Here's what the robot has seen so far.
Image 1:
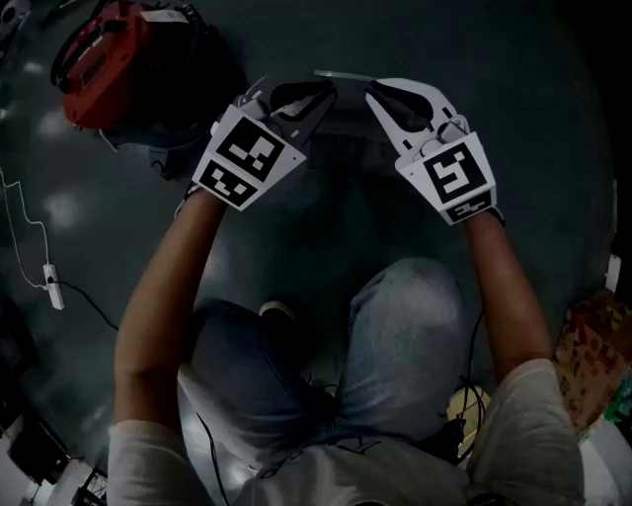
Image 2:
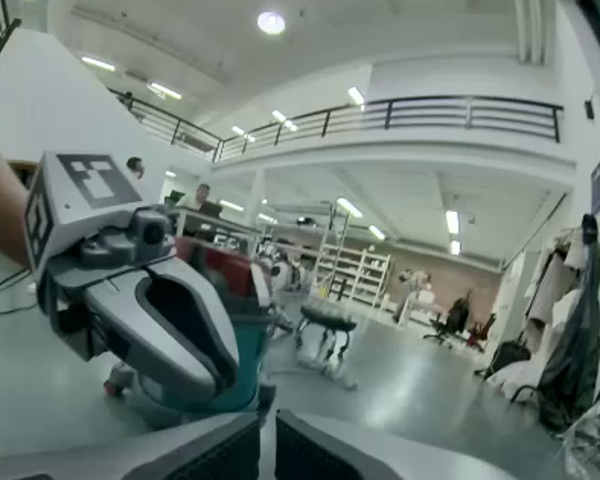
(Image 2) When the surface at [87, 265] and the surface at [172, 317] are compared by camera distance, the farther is the surface at [172, 317].
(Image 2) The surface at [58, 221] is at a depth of nine centimetres.
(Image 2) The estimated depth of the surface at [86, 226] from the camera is eleven centimetres.
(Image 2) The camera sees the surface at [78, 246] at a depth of ten centimetres.
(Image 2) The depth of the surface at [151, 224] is fifteen centimetres.
